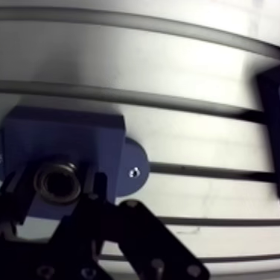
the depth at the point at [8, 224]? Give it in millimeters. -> 120 mm
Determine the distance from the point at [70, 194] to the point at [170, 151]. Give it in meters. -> 0.077 m
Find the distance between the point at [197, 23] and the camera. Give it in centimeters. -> 16.9 cm
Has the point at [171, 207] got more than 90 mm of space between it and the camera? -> yes
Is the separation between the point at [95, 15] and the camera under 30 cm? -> yes
